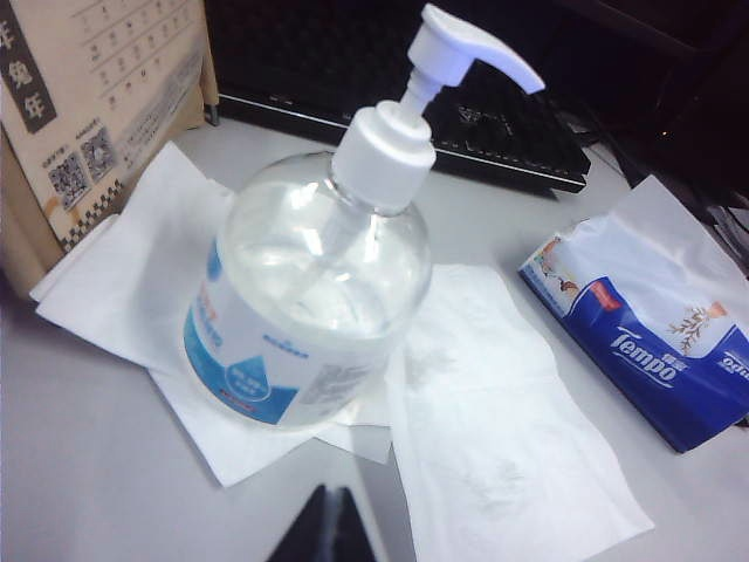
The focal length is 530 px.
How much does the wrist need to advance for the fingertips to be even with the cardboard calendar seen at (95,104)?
The cardboard calendar seen at (95,104): 160 millimetres.
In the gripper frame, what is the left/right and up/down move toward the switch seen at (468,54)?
To line the gripper up with the switch seen at (468,54) in its own frame, it should move 32 millimetres right and 63 millimetres up.
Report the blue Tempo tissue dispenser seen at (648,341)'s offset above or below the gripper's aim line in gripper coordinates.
The gripper's vertical error to the blue Tempo tissue dispenser seen at (648,341), expressed in its own frame, is 116 millimetres down.
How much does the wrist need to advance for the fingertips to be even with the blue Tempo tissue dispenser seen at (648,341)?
The blue Tempo tissue dispenser seen at (648,341): 213 millimetres.
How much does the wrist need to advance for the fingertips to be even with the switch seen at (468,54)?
The switch seen at (468,54): 98 millimetres.
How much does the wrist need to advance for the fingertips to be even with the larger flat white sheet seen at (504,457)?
The larger flat white sheet seen at (504,457): 131 millimetres.
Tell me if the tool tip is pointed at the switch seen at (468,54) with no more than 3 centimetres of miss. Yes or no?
no
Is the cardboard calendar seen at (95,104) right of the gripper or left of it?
Hmm, left.
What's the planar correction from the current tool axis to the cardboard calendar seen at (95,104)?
To center the cardboard calendar seen at (95,104) on the tool axis, the gripper moves 110 millimetres left and 37 millimetres up.
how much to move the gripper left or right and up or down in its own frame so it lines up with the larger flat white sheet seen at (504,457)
In the tool frame, pointing the fingers straight at the larger flat white sheet seen at (504,457) calls for a shift of 69 millimetres right and 131 millimetres down.
